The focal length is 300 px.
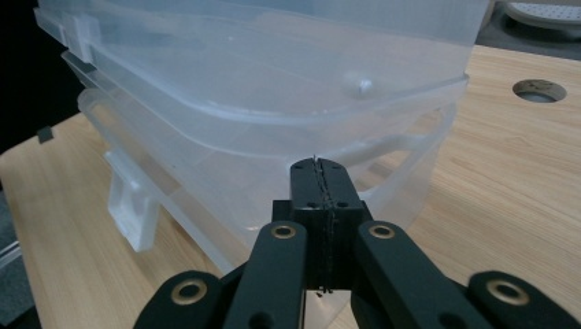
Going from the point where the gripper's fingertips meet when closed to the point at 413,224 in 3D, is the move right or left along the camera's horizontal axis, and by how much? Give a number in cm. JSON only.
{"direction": "right", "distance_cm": 9.5}

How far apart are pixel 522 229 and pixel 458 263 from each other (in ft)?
0.201

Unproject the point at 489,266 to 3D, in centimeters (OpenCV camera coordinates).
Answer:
(14.6, 7.4, 21.5)

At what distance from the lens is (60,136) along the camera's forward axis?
463mm

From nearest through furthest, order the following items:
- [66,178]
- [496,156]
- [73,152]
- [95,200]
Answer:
[496,156]
[95,200]
[66,178]
[73,152]

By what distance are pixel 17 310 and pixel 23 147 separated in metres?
0.877

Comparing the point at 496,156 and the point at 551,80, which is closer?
the point at 496,156

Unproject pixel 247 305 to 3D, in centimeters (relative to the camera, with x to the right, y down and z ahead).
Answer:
(-0.7, 2.4, 5.1)

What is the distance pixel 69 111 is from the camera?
50.7cm

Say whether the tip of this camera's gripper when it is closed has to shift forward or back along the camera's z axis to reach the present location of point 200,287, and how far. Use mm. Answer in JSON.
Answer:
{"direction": "back", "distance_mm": 54}

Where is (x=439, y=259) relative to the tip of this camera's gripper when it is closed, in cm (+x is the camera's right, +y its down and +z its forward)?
(10.5, 6.4, 11.3)

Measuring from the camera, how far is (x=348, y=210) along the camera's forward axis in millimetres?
82

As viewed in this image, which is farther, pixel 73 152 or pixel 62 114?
pixel 62 114

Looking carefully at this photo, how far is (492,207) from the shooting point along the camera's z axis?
0.248 m

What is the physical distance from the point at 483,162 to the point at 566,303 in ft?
0.424

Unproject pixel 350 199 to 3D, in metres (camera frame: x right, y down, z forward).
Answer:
(0.018, 0.010, 0.087)

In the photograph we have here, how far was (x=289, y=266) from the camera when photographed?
0.061 m

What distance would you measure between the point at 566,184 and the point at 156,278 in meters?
0.360

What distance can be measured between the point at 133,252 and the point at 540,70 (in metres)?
0.507

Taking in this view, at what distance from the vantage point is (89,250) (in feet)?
0.961

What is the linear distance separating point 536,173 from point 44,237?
19.35 inches

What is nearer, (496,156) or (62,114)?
(496,156)

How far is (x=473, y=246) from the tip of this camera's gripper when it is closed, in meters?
0.184

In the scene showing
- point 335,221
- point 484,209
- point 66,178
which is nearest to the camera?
point 335,221

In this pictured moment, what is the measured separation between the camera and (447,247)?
0.757 ft

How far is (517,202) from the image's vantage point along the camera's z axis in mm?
247

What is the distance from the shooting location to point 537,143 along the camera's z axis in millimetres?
287
